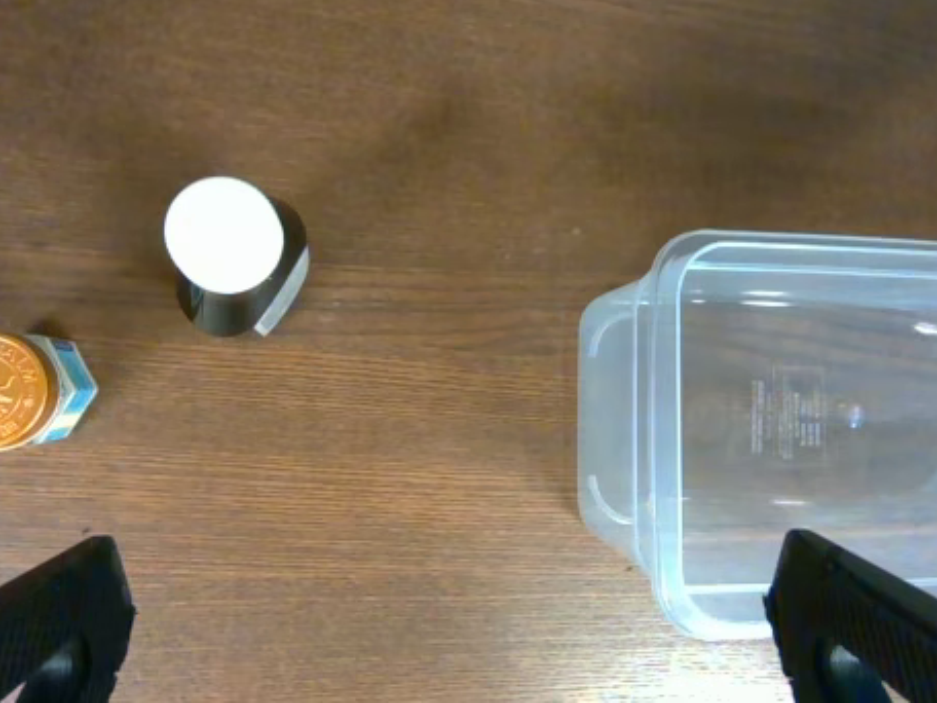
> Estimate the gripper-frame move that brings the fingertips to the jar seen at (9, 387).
Left by 14.6 centimetres, down by 3.9 centimetres, forward by 11.7 centimetres
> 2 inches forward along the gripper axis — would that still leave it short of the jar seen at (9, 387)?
Yes
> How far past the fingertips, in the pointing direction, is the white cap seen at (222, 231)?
10.1 centimetres
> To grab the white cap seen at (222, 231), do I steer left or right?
Left
